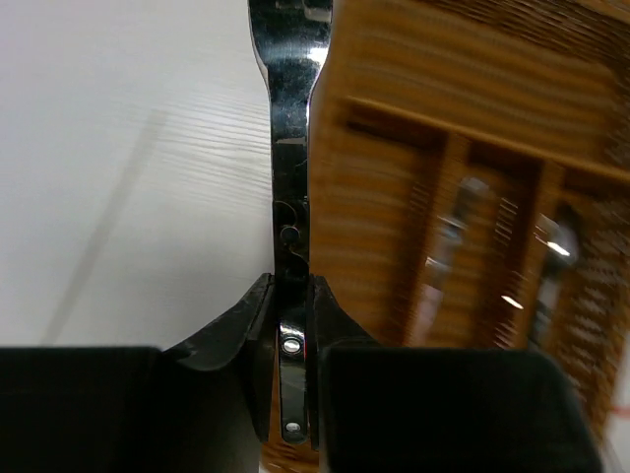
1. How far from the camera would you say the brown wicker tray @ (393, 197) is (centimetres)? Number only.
32.4
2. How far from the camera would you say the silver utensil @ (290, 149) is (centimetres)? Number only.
11.0
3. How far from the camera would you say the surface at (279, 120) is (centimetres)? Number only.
10.8
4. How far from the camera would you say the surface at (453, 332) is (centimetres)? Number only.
34.3
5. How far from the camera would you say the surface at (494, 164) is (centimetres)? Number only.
32.6
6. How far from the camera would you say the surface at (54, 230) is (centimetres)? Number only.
28.7
